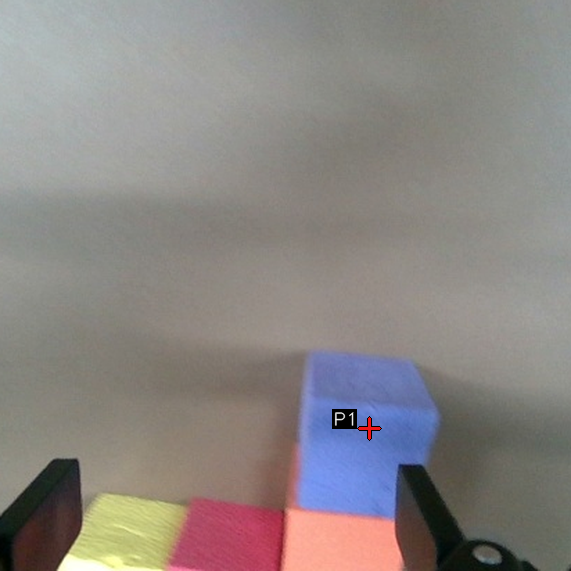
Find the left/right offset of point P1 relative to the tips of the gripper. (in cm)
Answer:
5.4 right
